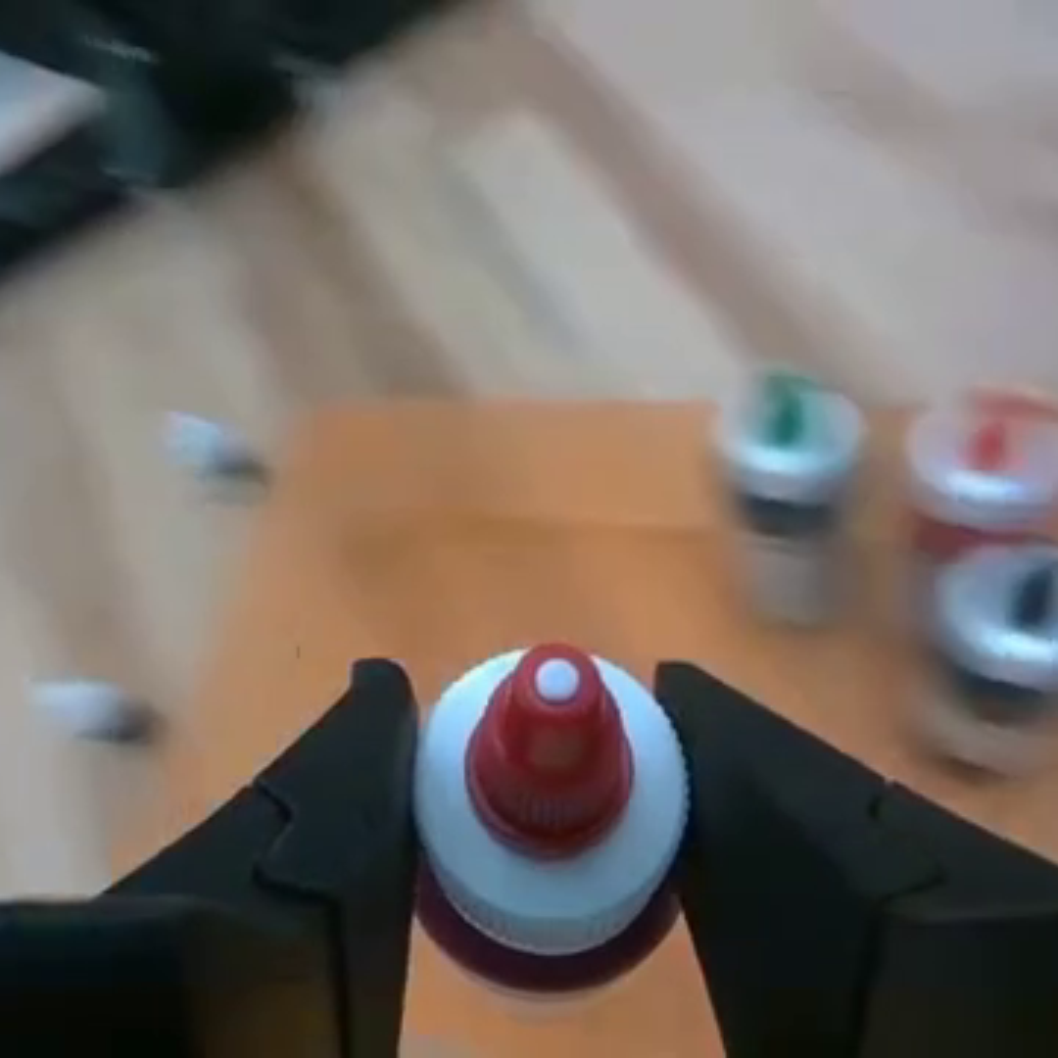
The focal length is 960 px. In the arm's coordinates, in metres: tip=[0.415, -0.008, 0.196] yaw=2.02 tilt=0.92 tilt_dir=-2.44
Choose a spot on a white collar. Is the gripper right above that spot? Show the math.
White collar: at (553, 889)
Where the gripper would land: (535, 696)
Offset right in the picture: about 0.004 m
Offset up in the picture: about -0.024 m
Picture right, in the arm's axes = (cos(yaw), sin(yaw)) = (cos(2.02), sin(2.02)) = (-0.434, 0.901)
Picture up, in the arm's axes = (-sin(yaw), cos(yaw)) = (-0.901, -0.434)
Move = offset right * picture right + offset up * picture up = 0.004 * (-0.434, 0.901) + (-0.024) * (-0.901, -0.434) = (0.020, 0.014) m
New position = tip + move = (0.415, -0.008) + (0.020, 0.014) = (0.435, 0.006) m
Length of the move = sqrt(0.020^2 + 0.014^2) = 0.024 m
Lined up (within 0.02 m)? 0.024 >= 0.02, so no
